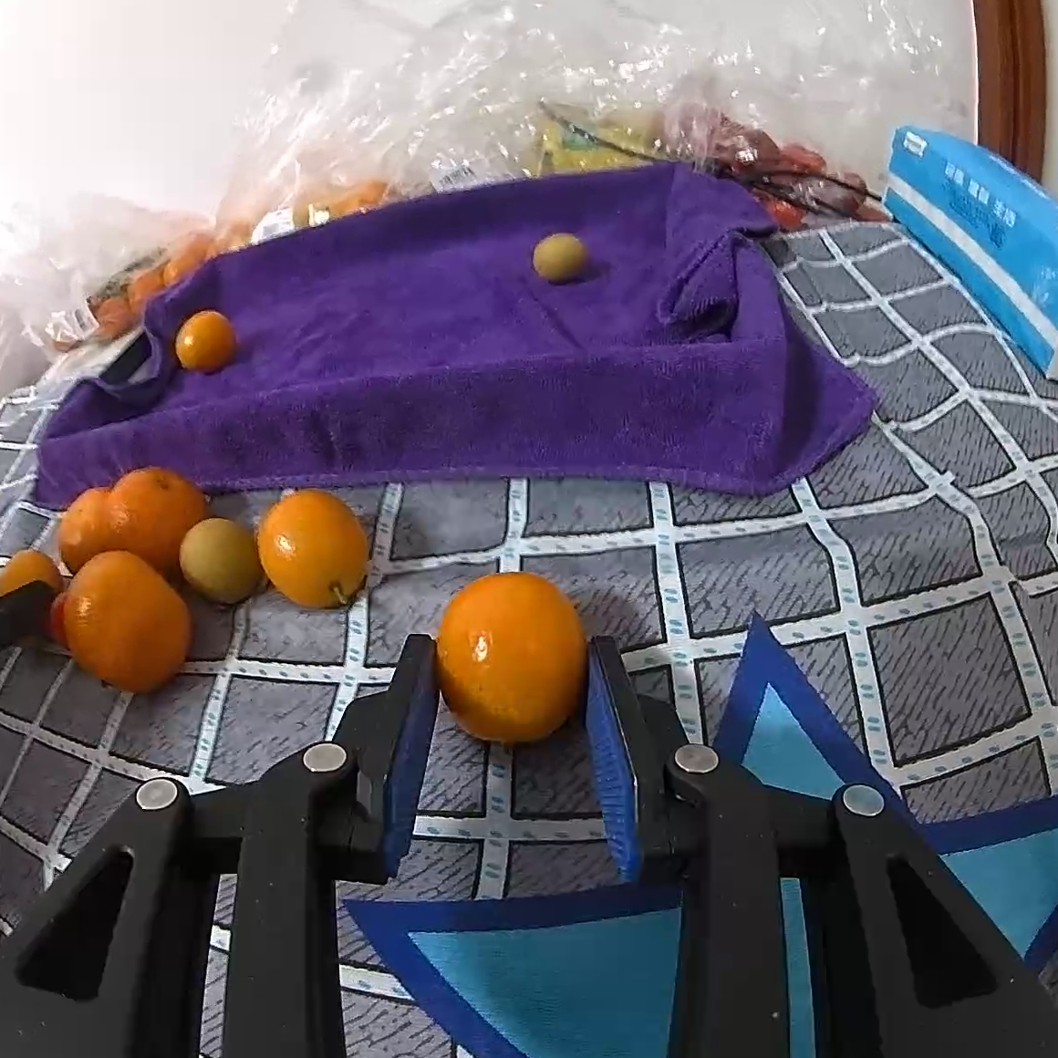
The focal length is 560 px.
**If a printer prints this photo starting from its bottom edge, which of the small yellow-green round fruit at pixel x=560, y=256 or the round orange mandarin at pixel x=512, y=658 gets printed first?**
the round orange mandarin

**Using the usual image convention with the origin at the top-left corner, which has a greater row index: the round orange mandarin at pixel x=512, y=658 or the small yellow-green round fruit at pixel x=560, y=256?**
the round orange mandarin

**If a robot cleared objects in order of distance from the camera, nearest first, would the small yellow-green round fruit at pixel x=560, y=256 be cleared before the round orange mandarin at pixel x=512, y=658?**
no

